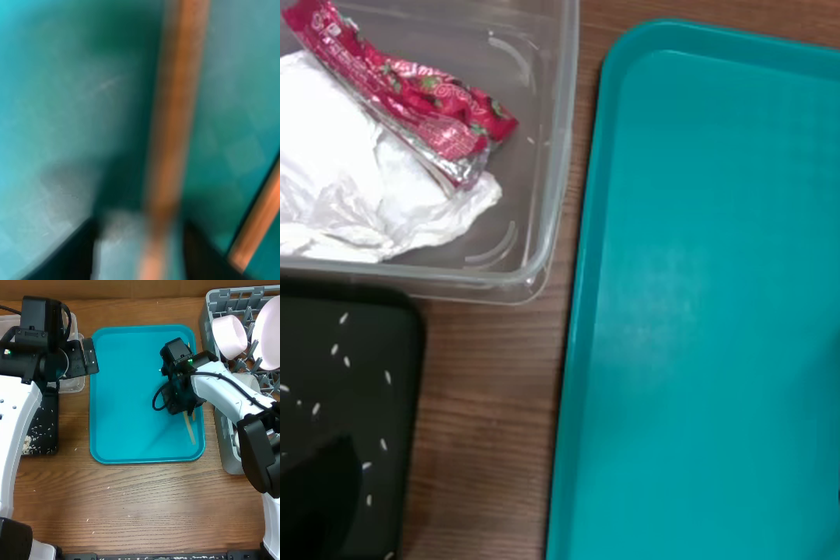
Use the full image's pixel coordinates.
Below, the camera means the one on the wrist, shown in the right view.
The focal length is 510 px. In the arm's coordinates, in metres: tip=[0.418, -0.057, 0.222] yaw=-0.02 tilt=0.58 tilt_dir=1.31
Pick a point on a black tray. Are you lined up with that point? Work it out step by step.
Black tray: at (338, 358)
Going straight down, the gripper lands at: (544, 373)
Error right in the picture ≈ -0.121 m
Error up in the picture ≈ 0.009 m
Picture right, in the arm's axes = (cos(yaw), sin(yaw)) = (cos(-0.02), sin(-0.02)) = (1.000, -0.020)
Picture up, in the arm's axes = (-sin(yaw), cos(yaw)) = (0.020, 1.000)
Move = error right * picture right + error up * picture up = -0.121 * (1.000, -0.020) + 0.009 * (0.020, 1.000) = (-0.121, 0.011) m
Target = tip + move = (0.418, -0.057) + (-0.121, 0.011) = (0.297, -0.046) m
Distance to move = sqrt((-0.121)^2 + 0.011^2) = 0.121 m
Lined up (within 0.02 m)? 0.121 >= 0.02, so no
